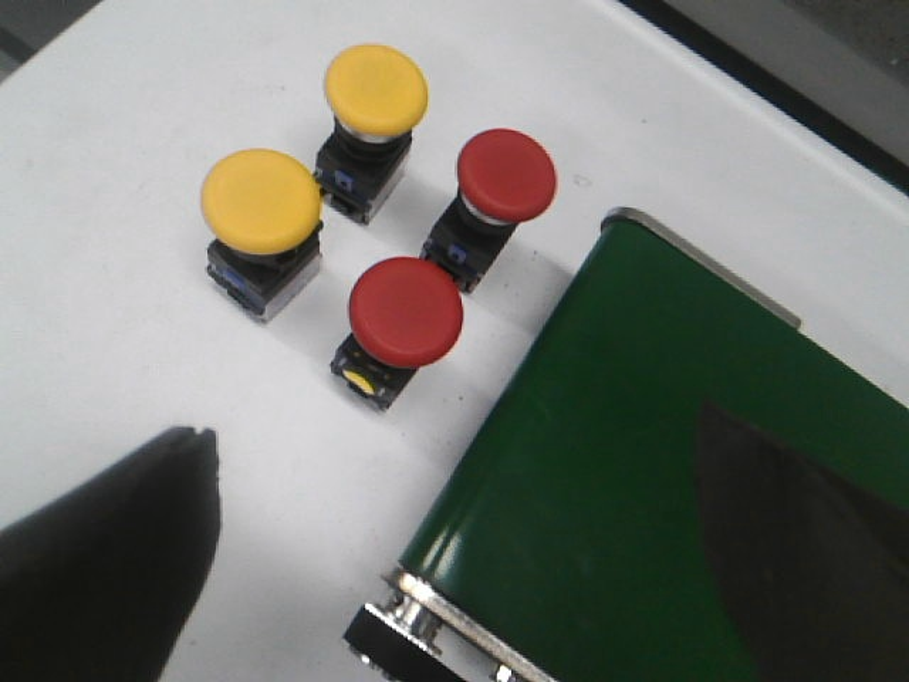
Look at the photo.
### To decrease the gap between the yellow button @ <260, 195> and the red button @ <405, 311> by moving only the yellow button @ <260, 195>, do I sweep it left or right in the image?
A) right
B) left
A

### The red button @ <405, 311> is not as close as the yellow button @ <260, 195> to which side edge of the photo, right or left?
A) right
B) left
B

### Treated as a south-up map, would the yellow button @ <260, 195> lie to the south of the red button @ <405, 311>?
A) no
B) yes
B

